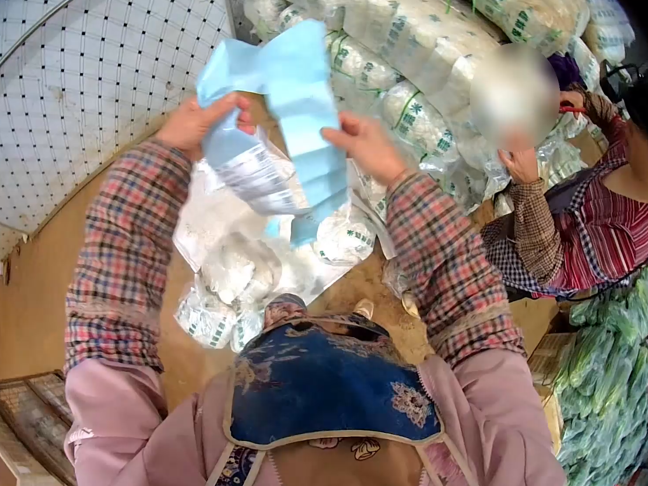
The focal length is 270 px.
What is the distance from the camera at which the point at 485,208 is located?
1.434 m

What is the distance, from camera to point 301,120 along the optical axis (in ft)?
1.013

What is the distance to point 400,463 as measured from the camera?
156mm

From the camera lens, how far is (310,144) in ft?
1.081

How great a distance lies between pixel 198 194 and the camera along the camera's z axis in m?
1.157

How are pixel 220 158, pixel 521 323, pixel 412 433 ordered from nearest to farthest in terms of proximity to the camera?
pixel 412 433
pixel 220 158
pixel 521 323

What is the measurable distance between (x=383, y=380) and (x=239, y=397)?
0.468 ft

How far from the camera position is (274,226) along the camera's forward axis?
3.999ft

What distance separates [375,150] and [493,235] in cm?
75.4

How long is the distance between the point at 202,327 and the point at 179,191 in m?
0.928

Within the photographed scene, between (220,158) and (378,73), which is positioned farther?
(378,73)

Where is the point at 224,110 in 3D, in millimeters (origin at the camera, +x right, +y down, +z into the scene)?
(-105, -148, 256)

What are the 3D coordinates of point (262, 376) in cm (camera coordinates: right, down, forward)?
(-6.0, 13.4, 24.2)

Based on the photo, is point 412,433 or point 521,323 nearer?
point 412,433

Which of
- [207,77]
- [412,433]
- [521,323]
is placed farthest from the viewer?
[521,323]

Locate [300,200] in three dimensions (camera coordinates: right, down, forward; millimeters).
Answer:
(-36, -66, 418)

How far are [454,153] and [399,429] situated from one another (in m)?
0.622

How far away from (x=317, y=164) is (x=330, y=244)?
2.733 ft

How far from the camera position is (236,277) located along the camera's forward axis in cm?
105.7

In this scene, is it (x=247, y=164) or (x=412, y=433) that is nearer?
(x=412, y=433)

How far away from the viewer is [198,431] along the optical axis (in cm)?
16.3

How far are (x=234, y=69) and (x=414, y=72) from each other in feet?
1.615

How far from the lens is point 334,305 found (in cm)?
121.4
